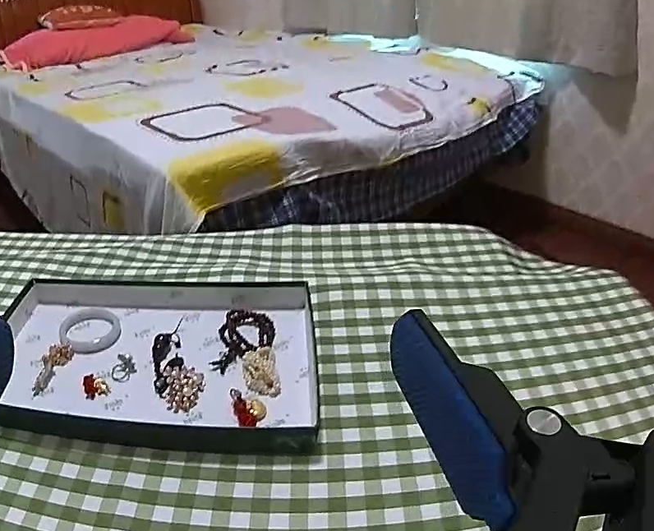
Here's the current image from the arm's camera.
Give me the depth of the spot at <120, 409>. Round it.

42 centimetres or so.

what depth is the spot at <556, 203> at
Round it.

That's 179 centimetres.

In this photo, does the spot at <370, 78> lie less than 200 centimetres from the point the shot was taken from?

yes

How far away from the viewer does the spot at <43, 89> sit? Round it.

Around 138 centimetres.

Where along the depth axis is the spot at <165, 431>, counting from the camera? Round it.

That's 38 centimetres.

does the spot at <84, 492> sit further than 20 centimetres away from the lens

yes

